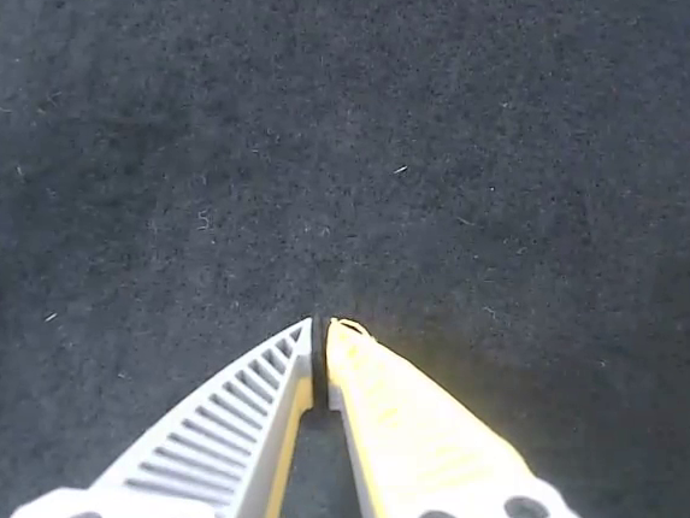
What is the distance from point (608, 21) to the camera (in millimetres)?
185

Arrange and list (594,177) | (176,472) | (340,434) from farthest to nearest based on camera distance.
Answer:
(594,177)
(340,434)
(176,472)

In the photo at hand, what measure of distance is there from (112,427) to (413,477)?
101mm

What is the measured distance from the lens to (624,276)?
0.16 m

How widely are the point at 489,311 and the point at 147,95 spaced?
13.1 centimetres

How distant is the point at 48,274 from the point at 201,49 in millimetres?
89

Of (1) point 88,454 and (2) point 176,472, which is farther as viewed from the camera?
(1) point 88,454

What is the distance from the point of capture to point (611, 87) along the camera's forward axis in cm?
17.7

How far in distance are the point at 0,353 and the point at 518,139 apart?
0.552 ft

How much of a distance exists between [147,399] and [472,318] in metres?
0.09

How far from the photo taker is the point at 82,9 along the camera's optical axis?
0.638 ft

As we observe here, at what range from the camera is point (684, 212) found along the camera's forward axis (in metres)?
0.16

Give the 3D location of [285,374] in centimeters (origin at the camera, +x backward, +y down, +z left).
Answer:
(-11.3, 2.4, 1.2)

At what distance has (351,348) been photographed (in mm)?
124

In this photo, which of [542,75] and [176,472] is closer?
[176,472]

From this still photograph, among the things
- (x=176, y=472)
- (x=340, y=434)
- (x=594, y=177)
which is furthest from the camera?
(x=594, y=177)

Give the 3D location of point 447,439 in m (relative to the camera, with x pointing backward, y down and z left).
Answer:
(-0.093, 0.030, -0.017)

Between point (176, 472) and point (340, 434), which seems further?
point (340, 434)

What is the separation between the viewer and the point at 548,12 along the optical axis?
187 millimetres

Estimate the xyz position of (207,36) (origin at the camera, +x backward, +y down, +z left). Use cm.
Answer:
(-18.9, -7.7, 4.8)

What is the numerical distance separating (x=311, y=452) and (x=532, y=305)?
0.07 m

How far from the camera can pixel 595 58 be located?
0.18 meters

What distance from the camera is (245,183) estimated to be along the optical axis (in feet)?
0.56
